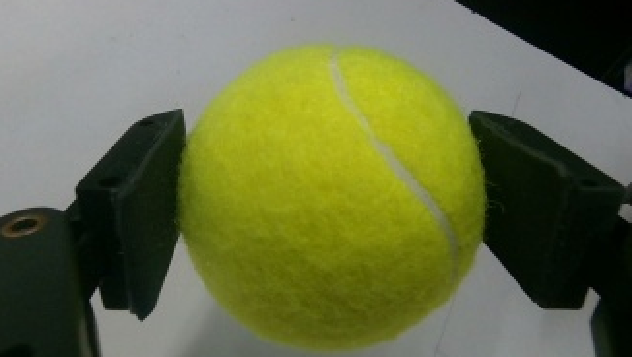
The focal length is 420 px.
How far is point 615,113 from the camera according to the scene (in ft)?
0.992

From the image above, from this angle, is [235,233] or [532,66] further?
[532,66]

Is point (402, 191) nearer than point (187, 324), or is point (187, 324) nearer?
point (402, 191)

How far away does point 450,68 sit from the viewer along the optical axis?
0.926ft

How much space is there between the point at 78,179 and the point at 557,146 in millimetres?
174

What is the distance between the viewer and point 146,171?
0.082 meters

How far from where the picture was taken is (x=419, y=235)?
0.080 meters

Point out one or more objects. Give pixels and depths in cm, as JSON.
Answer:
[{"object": "ball", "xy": [330, 198], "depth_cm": 7.8}]

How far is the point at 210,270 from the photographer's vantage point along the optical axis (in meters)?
0.090

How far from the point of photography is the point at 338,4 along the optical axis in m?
0.285

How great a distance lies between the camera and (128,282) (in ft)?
0.260

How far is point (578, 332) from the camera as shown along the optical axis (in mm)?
207

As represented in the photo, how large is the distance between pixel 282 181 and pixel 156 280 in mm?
37

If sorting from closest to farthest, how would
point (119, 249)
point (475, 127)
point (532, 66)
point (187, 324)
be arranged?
point (119, 249)
point (475, 127)
point (187, 324)
point (532, 66)

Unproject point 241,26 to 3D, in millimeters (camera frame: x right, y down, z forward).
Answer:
(-45, -91, 250)

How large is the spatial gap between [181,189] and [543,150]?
79mm

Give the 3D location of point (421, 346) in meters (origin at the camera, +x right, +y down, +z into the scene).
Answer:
(0.045, 0.071, 0.181)

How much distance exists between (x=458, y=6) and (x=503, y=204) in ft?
0.884
